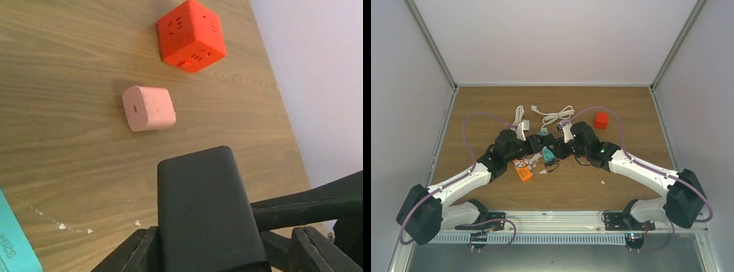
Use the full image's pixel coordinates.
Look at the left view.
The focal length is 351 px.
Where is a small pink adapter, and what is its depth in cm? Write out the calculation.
Position in the image: (150, 108)
Edges: (124, 110), (174, 104)
Span in pixels = √((174 - 124)² + (110 - 104)²) = 50 px
True span ≈ 5.1 cm
Distance = focal length · true span / span in pixels = 351 · 5.1 / 50 = 35.8 cm
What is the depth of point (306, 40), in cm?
73.1
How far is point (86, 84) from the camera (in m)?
0.318
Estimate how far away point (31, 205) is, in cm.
24.4
